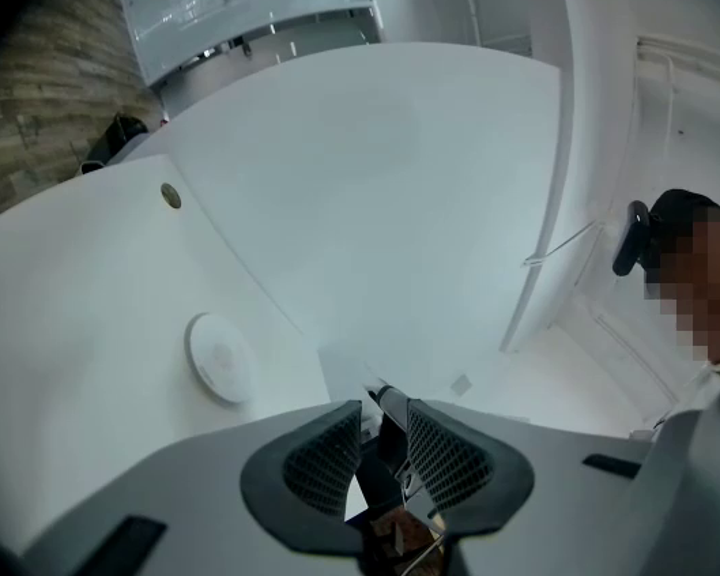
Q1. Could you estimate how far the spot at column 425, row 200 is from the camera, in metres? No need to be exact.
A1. roughly 0.62m

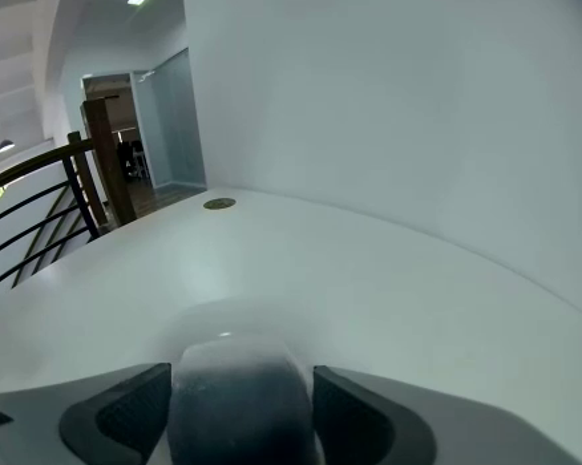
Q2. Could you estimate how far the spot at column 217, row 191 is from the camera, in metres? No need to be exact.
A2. roughly 0.44m

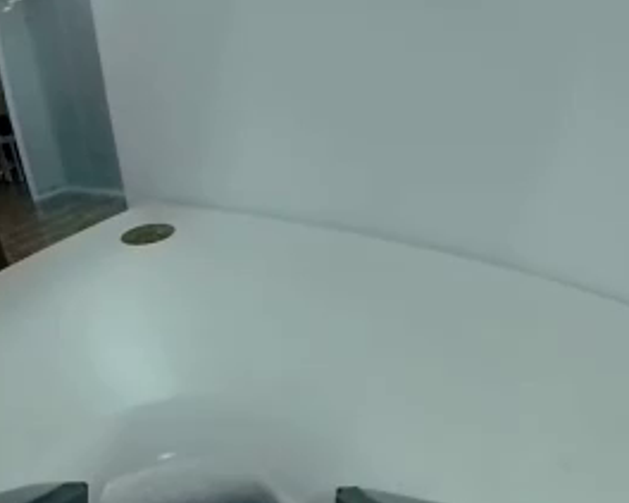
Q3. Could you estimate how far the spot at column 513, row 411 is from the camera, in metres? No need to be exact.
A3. roughly 0.18m

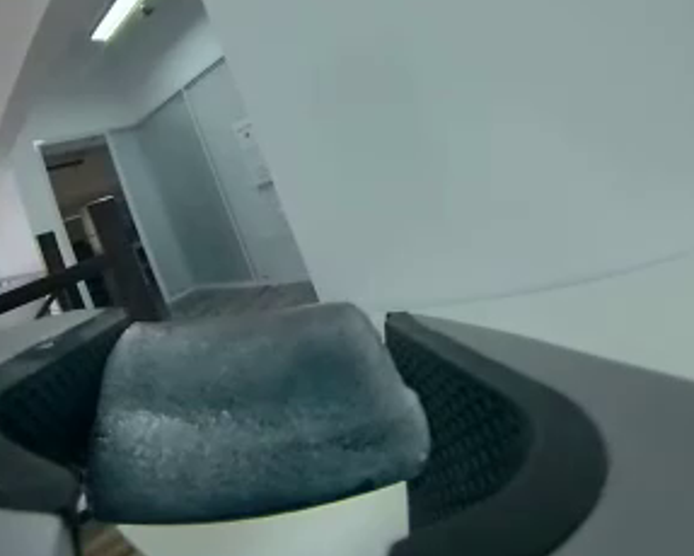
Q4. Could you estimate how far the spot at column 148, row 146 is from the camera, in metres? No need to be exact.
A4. roughly 4.15m

